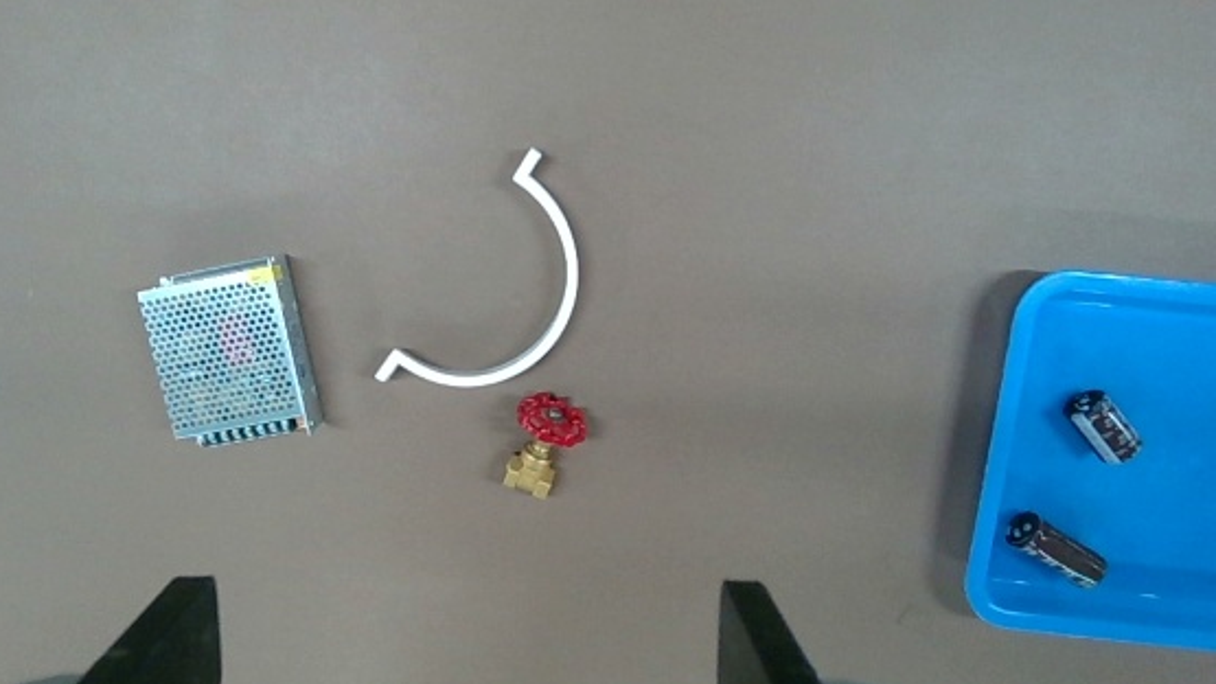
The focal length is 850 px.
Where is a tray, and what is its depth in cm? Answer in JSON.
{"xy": [1131, 338], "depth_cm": 60.4}
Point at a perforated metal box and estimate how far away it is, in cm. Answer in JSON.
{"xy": [231, 351], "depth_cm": 60.0}
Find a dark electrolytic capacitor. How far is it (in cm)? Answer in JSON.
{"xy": [1033, 536], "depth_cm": 59.8}
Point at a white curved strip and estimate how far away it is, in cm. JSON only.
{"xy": [399, 360], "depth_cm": 61.0}
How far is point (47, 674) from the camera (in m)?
0.678
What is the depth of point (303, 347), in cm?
62.4
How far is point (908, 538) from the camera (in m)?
0.637
